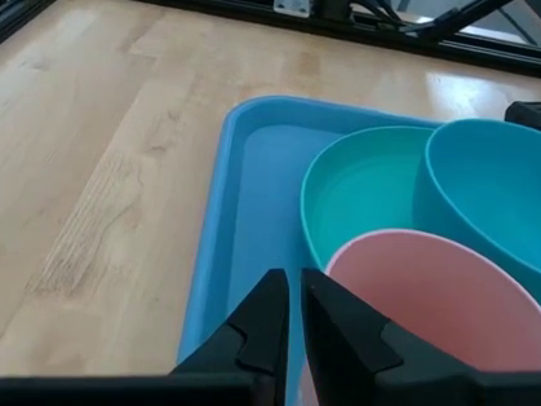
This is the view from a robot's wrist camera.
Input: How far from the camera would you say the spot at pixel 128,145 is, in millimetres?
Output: about 349 millimetres
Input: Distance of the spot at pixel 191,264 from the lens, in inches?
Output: about 10.7 inches
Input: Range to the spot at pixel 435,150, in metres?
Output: about 0.283 metres
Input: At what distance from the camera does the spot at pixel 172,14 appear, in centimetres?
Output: about 56.6 centimetres
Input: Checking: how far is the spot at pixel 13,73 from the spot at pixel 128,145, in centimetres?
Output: about 15.9 centimetres
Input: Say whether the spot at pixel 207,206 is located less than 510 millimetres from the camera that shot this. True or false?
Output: true
